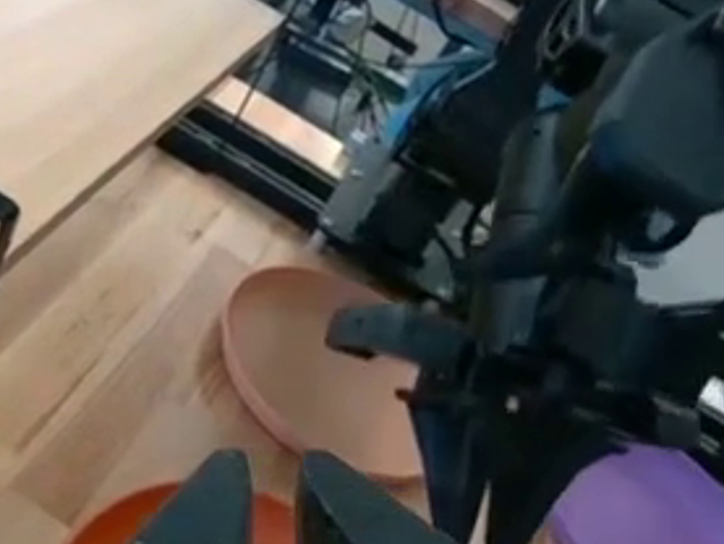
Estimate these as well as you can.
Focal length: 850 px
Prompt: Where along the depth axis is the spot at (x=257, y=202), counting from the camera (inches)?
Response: That's 28.3 inches.

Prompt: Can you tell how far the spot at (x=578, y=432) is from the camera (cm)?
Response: Approximately 39.6 centimetres.

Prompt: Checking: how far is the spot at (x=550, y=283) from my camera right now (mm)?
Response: I'd say 383 millimetres.

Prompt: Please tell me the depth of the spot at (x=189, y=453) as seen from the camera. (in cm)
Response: Maybe 47.5 centimetres.

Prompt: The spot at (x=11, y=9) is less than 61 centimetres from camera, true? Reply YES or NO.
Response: YES.

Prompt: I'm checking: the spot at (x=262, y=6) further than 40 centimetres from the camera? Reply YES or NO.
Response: YES.

